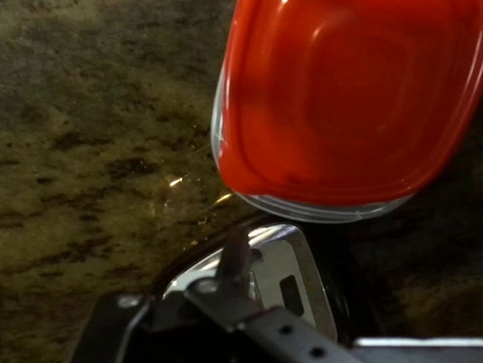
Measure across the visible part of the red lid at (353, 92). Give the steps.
True size ≈ 15.3 cm
Opposite edges: (224, 92), (480, 92)
Apparent size = 480 − 224 = 256 px
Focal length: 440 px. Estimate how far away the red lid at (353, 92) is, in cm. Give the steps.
Depth = focal length × true size / apparent size = 440 × 15.3 / 256 = 26.3 cm
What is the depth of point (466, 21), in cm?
25.0
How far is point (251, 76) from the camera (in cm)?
23.5
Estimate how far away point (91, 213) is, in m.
0.36
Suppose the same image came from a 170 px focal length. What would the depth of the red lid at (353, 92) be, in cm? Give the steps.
Depth = focal length × true size / apparent size = 170 × 15.3 / 256 = 10.2 cm
